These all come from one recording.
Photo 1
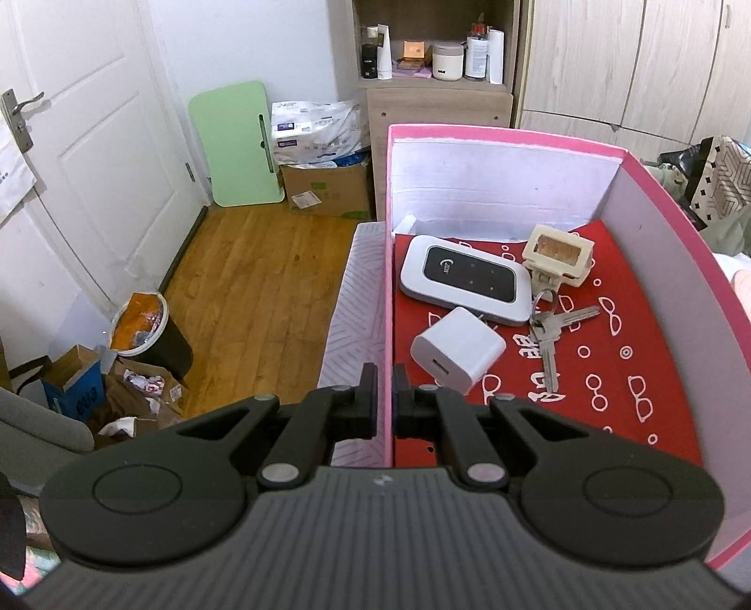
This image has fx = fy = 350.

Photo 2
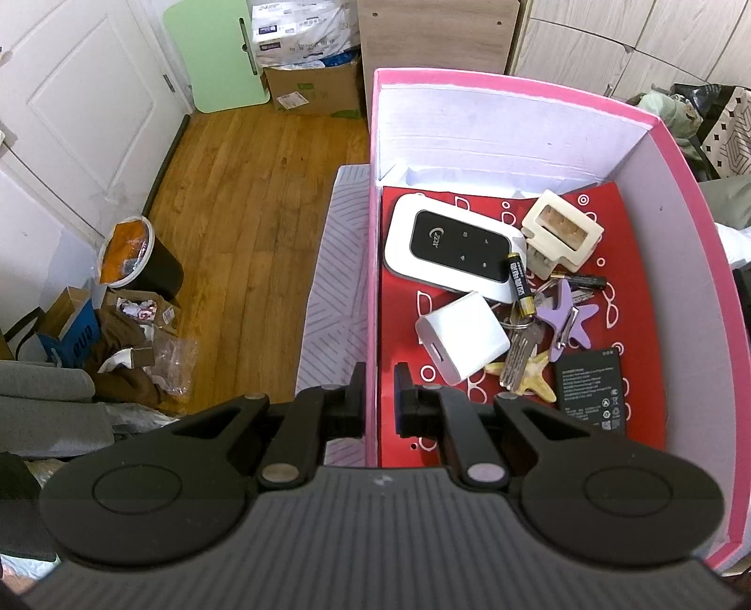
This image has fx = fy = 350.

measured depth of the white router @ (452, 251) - 0.22 metres
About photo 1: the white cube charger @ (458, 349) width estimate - 0.04 metres
